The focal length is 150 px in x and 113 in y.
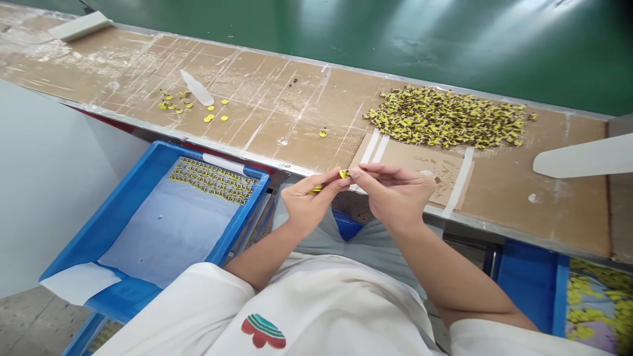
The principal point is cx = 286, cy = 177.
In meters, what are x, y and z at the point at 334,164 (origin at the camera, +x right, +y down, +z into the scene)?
(0.109, -0.039, 0.354)

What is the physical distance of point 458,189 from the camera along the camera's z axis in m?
0.328

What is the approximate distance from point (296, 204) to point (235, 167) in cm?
33.3

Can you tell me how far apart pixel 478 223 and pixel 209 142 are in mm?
639

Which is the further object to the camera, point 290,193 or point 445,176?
point 445,176

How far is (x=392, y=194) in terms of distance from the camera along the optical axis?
18.4cm

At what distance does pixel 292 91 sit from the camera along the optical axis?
420 millimetres

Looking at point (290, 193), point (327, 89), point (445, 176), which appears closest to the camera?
point (290, 193)

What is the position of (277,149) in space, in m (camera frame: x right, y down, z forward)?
(-0.021, -0.088, 0.375)

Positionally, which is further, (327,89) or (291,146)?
(327,89)

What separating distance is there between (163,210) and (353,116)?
29.77 inches

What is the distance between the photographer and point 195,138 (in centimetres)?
39.8

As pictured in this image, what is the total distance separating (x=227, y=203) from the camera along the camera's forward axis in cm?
57.4

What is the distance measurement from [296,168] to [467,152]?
1.289 ft

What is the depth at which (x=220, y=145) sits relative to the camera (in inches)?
15.26

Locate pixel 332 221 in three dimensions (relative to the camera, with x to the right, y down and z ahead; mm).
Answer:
(140, 179, 474)

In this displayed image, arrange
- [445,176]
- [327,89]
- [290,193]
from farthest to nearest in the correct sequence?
1. [327,89]
2. [445,176]
3. [290,193]

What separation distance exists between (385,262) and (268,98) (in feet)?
2.075

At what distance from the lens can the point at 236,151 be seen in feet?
1.248

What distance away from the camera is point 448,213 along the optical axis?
1.047 ft

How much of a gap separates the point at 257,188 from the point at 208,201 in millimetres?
251

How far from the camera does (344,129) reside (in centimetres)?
37.8
